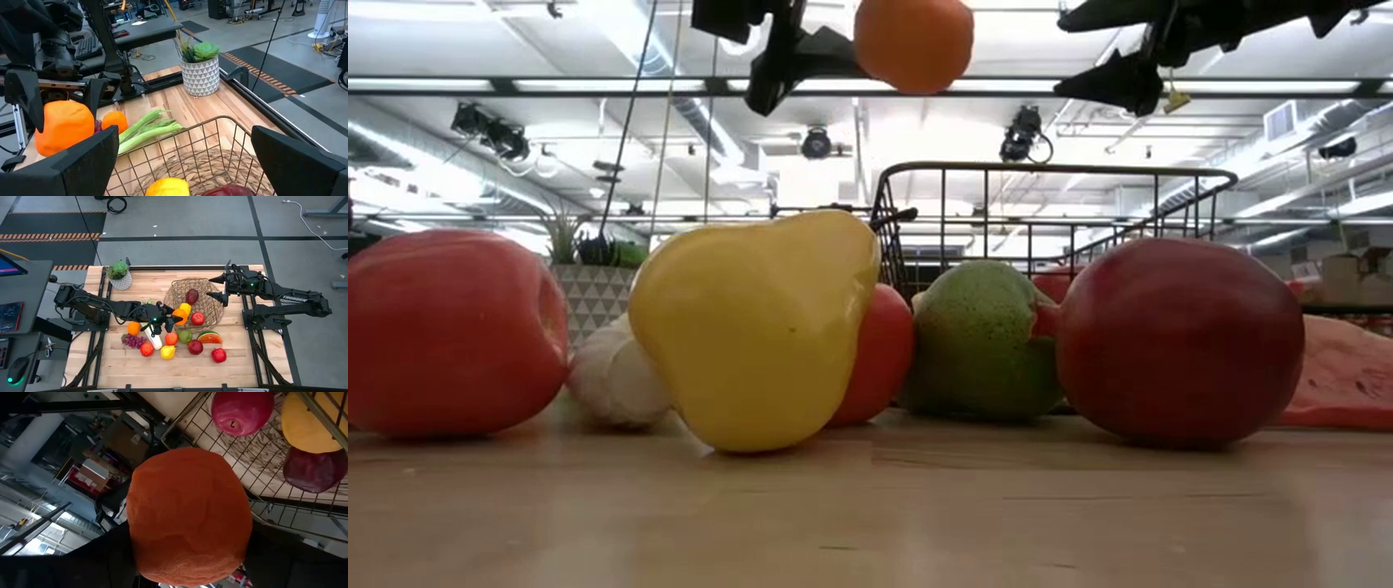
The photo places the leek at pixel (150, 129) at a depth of 0.51 meters.
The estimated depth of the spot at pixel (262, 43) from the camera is 2.97 meters.
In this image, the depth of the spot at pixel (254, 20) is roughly 4.12 meters.
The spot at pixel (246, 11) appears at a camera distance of 4.18 meters.
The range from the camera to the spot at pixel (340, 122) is 1.44 meters.
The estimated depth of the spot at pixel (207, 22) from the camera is 4.66 meters.
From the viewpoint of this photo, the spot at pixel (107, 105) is 0.70 meters away.
